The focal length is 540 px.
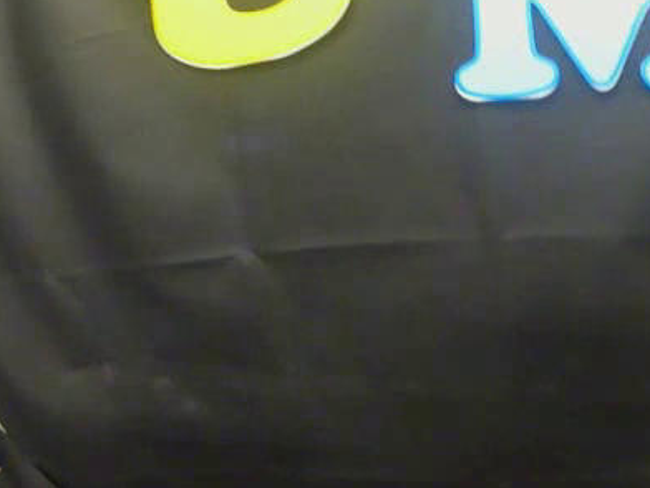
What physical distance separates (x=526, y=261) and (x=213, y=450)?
0.58m

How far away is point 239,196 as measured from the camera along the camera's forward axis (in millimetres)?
687

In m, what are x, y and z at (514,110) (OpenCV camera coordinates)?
(0.198, -0.175, 0.556)

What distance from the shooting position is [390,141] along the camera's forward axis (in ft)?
2.02

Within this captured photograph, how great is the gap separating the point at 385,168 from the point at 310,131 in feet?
0.34

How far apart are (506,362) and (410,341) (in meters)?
0.12

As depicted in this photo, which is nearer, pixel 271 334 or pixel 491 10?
pixel 491 10

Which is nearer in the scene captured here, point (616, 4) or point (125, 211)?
point (616, 4)

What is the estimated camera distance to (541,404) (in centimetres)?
62.3

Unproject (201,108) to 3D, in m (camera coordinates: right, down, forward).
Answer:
(-0.165, -0.202, 0.675)

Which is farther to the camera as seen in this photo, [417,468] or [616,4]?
[417,468]

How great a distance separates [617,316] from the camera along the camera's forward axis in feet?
1.84

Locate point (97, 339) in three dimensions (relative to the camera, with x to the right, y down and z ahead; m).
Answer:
(-0.359, 0.150, 0.781)

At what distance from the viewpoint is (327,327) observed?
2.278ft

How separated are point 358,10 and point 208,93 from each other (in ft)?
0.71

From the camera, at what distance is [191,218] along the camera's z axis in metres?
0.71

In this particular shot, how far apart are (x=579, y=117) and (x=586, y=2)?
0.15 meters

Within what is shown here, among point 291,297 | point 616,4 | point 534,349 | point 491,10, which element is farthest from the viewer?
point 291,297

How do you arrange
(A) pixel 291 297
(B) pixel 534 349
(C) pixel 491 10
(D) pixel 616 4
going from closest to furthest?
(D) pixel 616 4
(C) pixel 491 10
(B) pixel 534 349
(A) pixel 291 297

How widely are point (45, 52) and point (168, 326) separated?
0.51m

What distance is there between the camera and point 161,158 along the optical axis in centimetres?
70.0

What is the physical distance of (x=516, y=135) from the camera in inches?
22.12

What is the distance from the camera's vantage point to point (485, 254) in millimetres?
607
